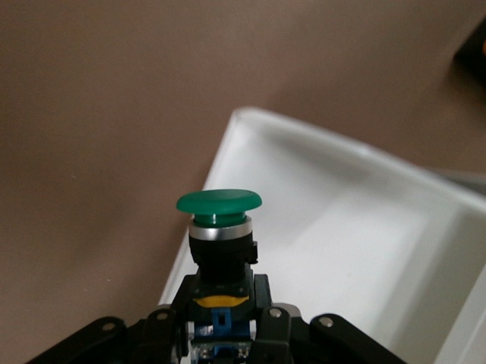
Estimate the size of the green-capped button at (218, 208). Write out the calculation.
Real size ≈ 3.6 cm
Opposite edges: (177, 208), (254, 208)
Size in pixels = 254 − 177 = 77 px
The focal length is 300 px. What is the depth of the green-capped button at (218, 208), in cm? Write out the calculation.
Distance = focal length × real size ÷ size in pixels = 300 × 3.6 ÷ 77 = 14.0 cm
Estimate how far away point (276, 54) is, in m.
0.277
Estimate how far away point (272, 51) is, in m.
0.276
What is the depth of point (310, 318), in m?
0.305
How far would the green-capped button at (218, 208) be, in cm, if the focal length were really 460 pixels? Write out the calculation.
Distance = focal length × real size ÷ size in pixels = 460 × 3.6 ÷ 77 = 21.5 cm
